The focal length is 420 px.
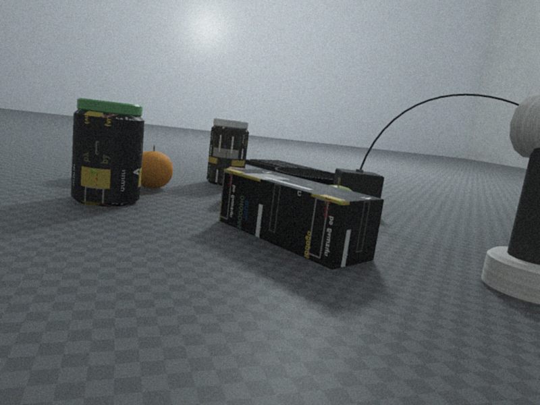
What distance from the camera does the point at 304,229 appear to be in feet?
1.44

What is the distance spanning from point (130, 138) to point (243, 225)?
187mm

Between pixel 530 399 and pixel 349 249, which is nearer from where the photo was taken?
pixel 530 399

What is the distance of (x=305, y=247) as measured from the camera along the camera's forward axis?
43.9cm

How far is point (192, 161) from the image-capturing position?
1147 millimetres

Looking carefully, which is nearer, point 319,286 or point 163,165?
point 319,286

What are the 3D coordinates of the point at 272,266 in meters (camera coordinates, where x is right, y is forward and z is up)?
(0.002, 0.402, -0.061)

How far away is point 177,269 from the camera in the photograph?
1.202 ft

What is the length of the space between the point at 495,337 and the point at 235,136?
1.922 feet

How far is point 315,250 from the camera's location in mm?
429

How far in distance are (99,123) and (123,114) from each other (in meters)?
0.03

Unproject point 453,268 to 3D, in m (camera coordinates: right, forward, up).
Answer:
(0.203, 0.469, -0.073)

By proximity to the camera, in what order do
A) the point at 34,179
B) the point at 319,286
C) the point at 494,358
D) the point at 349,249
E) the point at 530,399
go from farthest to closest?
the point at 34,179, the point at 349,249, the point at 319,286, the point at 494,358, the point at 530,399

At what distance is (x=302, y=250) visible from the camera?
1.452 feet

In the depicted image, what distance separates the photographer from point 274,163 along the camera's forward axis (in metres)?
1.19

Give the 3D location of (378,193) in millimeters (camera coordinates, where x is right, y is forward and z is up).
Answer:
(181, 710, 15)

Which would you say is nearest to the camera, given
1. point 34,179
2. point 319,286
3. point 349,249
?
point 319,286

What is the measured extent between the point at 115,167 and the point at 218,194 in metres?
0.22

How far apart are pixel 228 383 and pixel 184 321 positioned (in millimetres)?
70

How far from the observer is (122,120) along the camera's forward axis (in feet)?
1.75

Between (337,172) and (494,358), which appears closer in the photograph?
(494,358)

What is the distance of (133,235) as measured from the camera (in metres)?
0.44

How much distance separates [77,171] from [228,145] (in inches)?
12.47
